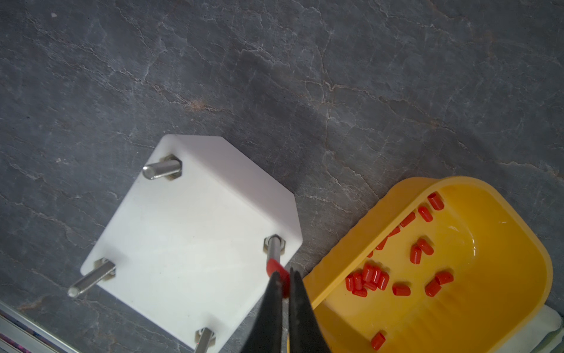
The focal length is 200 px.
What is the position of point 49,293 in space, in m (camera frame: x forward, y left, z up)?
(0.258, 0.296, -0.138)

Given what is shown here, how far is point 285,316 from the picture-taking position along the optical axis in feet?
0.710

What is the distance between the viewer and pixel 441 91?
0.219m

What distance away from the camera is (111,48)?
8.35 inches

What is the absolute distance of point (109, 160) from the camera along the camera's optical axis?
231 mm

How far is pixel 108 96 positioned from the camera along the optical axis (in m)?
0.220

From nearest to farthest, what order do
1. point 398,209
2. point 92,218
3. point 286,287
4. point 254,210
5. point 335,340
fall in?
1. point 286,287
2. point 254,210
3. point 398,209
4. point 92,218
5. point 335,340

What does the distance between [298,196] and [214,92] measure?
146 millimetres

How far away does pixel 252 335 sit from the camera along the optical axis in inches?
2.53

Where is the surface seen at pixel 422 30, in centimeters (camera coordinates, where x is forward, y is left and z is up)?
(21.0, -15.1, 14.7)

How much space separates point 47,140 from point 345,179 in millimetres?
346

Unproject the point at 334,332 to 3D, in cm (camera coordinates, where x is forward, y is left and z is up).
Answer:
(26.3, -6.8, -18.9)

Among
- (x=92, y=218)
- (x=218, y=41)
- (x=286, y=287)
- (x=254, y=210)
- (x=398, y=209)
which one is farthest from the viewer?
(x=92, y=218)

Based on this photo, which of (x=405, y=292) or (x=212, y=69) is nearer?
(x=212, y=69)

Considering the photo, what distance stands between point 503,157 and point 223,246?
0.321m

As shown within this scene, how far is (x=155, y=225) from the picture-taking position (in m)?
0.127

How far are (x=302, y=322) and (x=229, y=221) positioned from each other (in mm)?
77

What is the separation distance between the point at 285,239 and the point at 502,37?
30.8 centimetres

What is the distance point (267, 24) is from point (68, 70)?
22.3 centimetres

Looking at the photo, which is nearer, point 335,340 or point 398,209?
point 398,209

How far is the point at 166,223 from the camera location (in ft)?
0.416

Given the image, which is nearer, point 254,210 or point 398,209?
point 254,210

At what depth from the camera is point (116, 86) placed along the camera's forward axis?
21.8 cm
